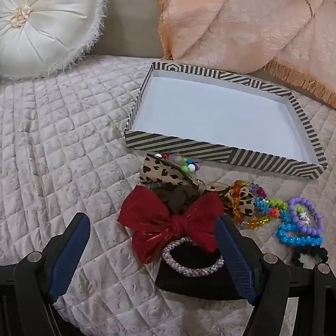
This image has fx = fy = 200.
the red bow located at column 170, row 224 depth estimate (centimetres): 20
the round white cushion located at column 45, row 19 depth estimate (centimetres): 32
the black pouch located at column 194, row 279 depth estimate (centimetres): 16
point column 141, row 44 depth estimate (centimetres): 51
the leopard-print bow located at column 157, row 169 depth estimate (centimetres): 23
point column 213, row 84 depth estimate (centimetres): 42
